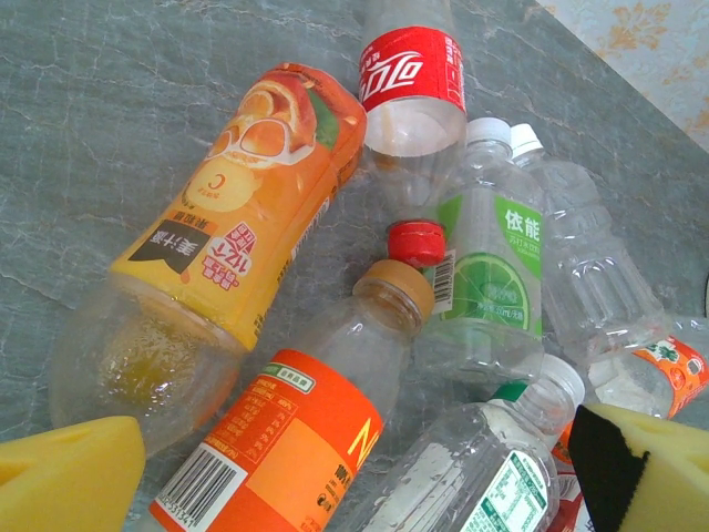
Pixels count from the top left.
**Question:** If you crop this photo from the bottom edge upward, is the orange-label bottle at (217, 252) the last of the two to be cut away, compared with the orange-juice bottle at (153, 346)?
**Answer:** yes

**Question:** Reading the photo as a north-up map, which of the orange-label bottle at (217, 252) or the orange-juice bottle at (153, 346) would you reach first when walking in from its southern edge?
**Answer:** the orange-juice bottle

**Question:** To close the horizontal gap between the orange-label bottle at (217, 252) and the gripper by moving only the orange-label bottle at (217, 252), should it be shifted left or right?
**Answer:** right

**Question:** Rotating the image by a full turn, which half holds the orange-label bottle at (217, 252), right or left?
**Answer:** left

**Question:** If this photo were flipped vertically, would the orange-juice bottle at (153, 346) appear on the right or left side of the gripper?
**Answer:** left

